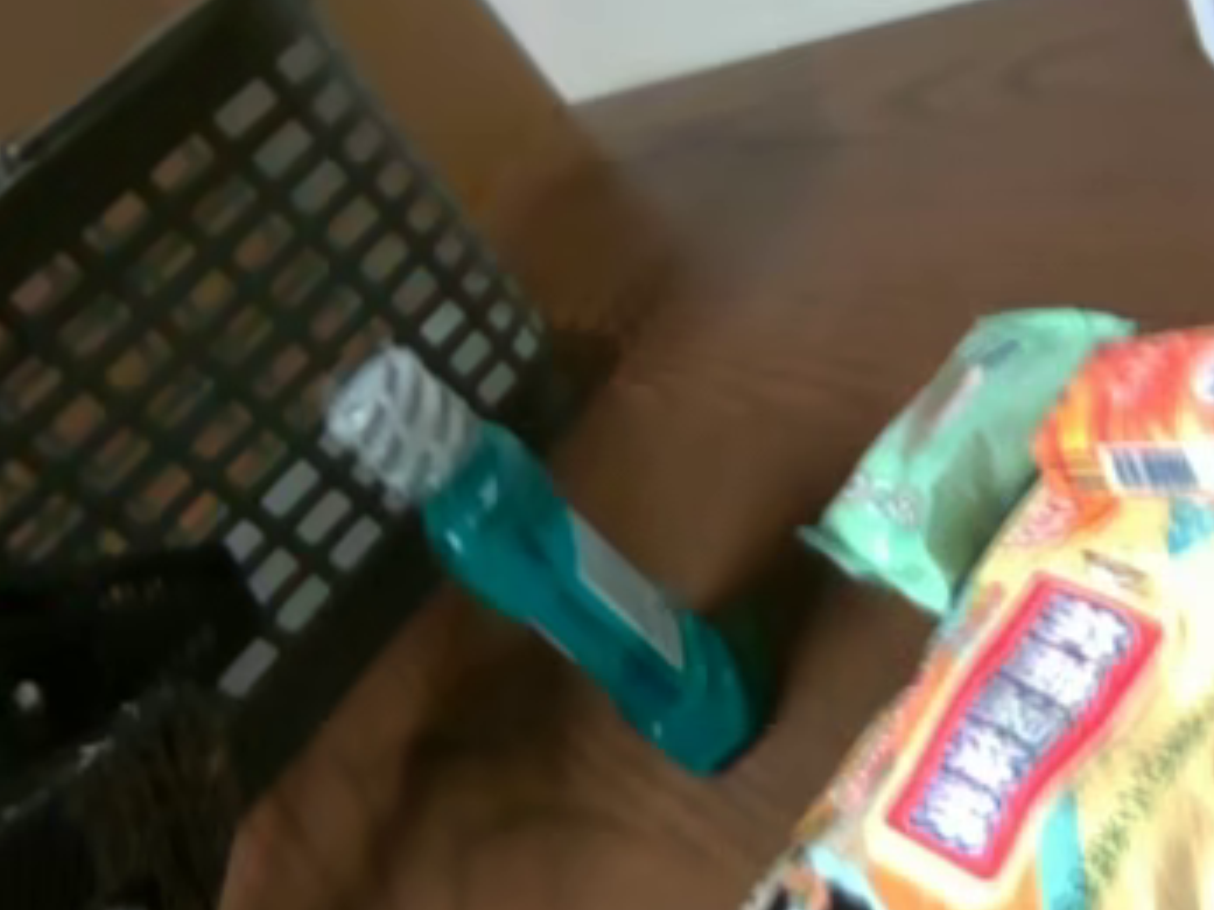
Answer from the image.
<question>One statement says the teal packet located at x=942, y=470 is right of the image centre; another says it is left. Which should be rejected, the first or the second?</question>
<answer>The second.</answer>
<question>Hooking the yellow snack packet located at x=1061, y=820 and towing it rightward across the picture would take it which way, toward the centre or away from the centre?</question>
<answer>Away from the centre.</answer>
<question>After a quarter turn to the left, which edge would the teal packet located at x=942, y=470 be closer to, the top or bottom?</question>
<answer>Top.</answer>
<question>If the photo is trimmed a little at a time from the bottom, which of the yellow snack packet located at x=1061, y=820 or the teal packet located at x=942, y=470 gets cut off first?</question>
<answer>The yellow snack packet.</answer>
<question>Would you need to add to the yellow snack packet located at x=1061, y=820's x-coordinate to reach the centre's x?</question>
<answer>No.</answer>
